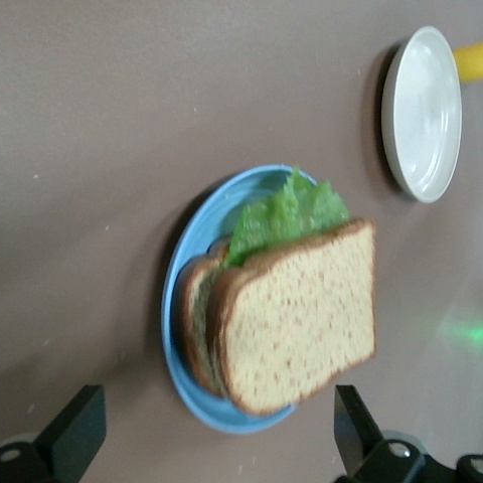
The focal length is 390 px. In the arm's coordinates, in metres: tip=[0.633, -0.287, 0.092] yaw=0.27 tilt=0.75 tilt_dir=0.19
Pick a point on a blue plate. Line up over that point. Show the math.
Blue plate: pixel (214, 218)
Where the gripper would land: (117, 333)
Offset right in the picture ≈ 0.075 m
Offset up in the picture ≈ 0.064 m
Picture right, in the arm's axes = (cos(yaw), sin(yaw)) = (cos(0.27), sin(0.27)) = (0.964, 0.267)
Picture up, in the arm's axes = (-sin(yaw), cos(yaw)) = (-0.267, 0.964)
Move = offset right × picture right + offset up × picture up = 0.075 × (0.964, 0.267) + 0.064 × (-0.267, 0.964) = (0.055, 0.082) m
Goal = tip + move = (0.633, -0.287) + (0.055, 0.082) = (0.688, -0.205) m
Distance to move = √(0.055² + 0.082²) = 0.099 m
Already lined up (within 0.02 m)? 0.099 ≥ 0.02, so no
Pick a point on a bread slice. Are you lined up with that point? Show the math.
Bread slice: pixel (290, 316)
Where the gripper would land: (117, 333)
Offset right in the picture ≈ 0.097 m
Offset up in the picture ≈ 0.000 m
Picture right, in the arm's axes = (cos(yaw), sin(yaw)) = (cos(0.27), sin(0.27)) = (0.964, 0.267)
Picture up, in the arm's axes = (-sin(yaw), cos(yaw)) = (-0.267, 0.964)
Move = offset right × picture right + offset up × picture up = 0.097 × (0.964, 0.267) + 0.000 × (-0.267, 0.964) = (0.094, 0.026) m
Goal = tip + move = (0.633, -0.287) + (0.094, 0.026) = (0.727, -0.261) m
Distance to move = √(0.094² + 0.026²) = 0.098 m
Lined up (within 0.02 m)? 0.098 ≥ 0.02, so no
